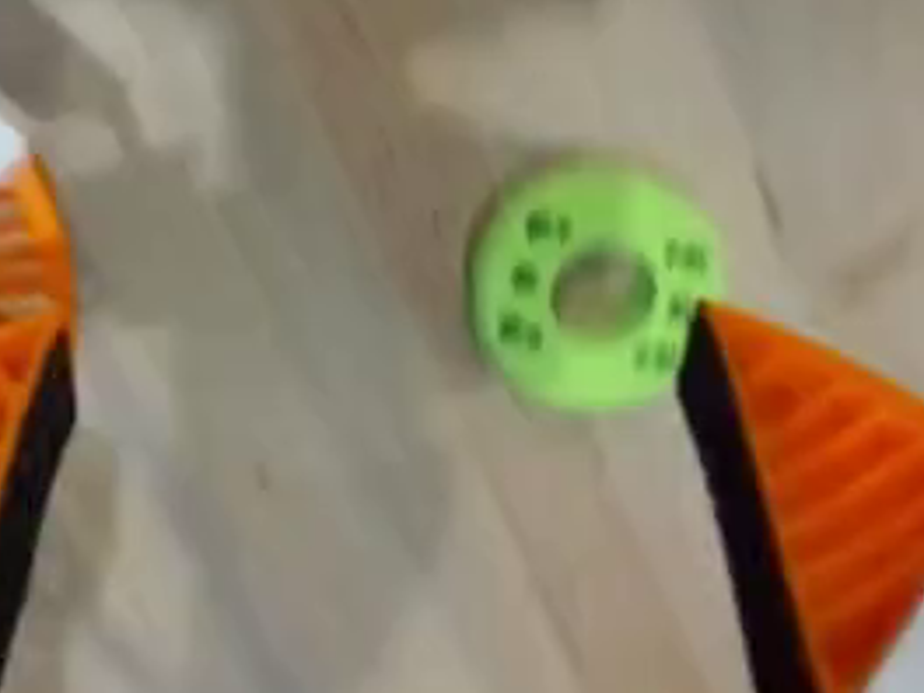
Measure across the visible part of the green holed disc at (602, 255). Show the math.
Actual size: about 8.7 cm
Edges: (529, 393), (646, 173)
Size in the image = sqrt((646 - 529)^2 + (393 - 173)^2) = 249 px
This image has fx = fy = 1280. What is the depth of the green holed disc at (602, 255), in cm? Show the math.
Distance = focal length * actual size / size in the image = 1280 * 8.7 / 249 = 44.7 cm
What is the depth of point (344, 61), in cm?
43.8
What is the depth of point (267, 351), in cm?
46.1
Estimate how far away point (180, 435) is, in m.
0.466
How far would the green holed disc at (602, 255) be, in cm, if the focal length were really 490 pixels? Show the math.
Distance = focal length * actual size / size in the image = 490 * 8.7 / 249 = 17.1 cm
